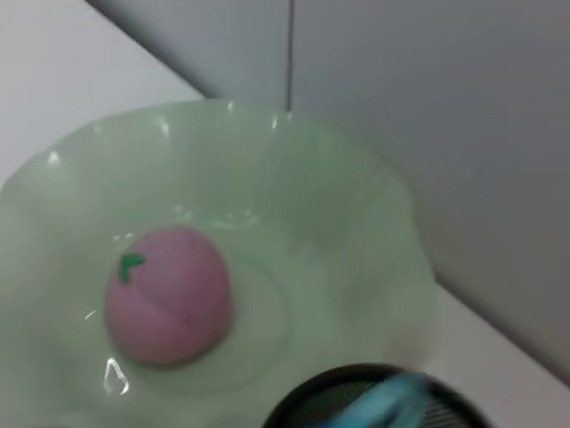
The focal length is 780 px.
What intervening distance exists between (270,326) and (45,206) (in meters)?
0.13

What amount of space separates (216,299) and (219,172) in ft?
0.30

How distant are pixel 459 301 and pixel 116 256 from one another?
0.18 metres

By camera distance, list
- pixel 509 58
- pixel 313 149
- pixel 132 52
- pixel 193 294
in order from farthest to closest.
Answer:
pixel 132 52 > pixel 313 149 > pixel 193 294 > pixel 509 58

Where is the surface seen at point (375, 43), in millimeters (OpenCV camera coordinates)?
(43, -80, 369)

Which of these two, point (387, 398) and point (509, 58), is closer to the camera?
point (387, 398)

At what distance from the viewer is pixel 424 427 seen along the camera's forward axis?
10.47 inches

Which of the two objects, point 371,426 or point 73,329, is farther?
point 73,329

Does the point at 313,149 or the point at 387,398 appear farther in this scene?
the point at 313,149

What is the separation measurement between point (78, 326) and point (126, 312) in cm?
4.2

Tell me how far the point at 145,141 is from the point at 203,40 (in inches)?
4.41

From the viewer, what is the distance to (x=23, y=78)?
1.763ft

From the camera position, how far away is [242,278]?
0.42 meters

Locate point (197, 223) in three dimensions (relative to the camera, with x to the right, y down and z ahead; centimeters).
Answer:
(-4.9, 0.5, 43.6)

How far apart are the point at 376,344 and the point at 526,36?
0.500 ft

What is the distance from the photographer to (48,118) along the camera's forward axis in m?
0.51

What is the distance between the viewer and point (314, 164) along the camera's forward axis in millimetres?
420

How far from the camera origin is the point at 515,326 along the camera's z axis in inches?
15.52

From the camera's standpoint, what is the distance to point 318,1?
38.8cm

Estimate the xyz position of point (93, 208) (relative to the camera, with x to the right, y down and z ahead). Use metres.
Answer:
(-0.102, -0.003, 0.414)

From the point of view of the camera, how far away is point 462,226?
0.39 m

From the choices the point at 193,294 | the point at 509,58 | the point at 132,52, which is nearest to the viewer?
the point at 509,58

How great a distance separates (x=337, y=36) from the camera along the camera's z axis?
38.9cm
